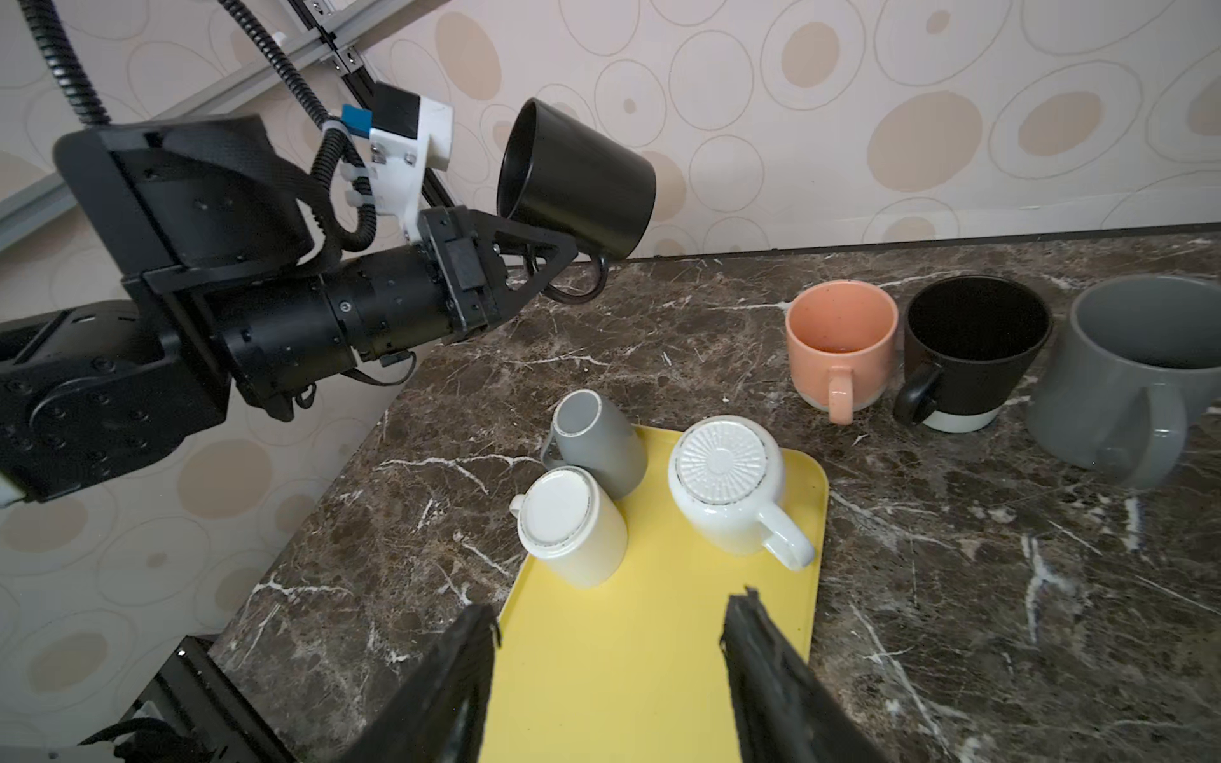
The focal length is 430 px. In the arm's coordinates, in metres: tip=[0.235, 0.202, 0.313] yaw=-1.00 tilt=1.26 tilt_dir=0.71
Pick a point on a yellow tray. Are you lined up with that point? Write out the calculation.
Yellow tray: at (634, 660)
Spot straight below the gripper: (773, 753)
Gap right in the picture ≈ -0.097 m
Gap up in the picture ≈ 0.061 m
Picture right, in the arm's axes = (cos(yaw), sin(yaw)) = (cos(-1.00), sin(-1.00)) = (0.540, -0.841)
Picture up, in the arm's axes = (-sin(yaw), cos(yaw)) = (0.841, 0.540)
Move = gap right * picture right + gap up * picture up = -0.097 * (0.540, -0.841) + 0.061 * (0.841, 0.540) = (-0.001, 0.115) m
New position = tip + move = (0.235, 0.202) + (-0.001, 0.115) = (0.234, 0.317) m
Distance to move = sqrt((-0.001)^2 + 0.115^2) = 0.115 m
Lined up (within 0.02 m)? 0.115 >= 0.02, so no
